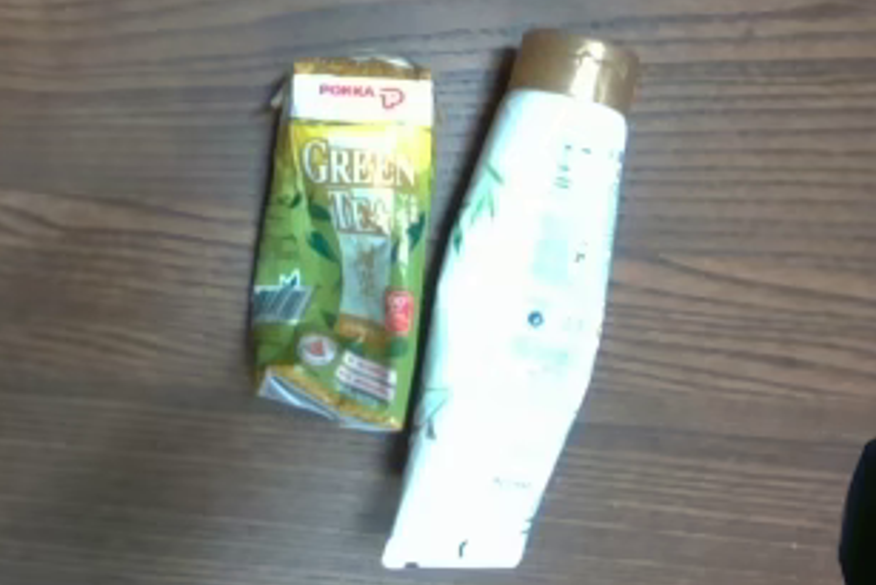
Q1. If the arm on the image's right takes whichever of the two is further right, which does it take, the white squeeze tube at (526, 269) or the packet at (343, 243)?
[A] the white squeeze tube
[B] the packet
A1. A

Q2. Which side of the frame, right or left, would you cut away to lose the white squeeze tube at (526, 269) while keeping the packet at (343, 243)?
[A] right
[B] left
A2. A

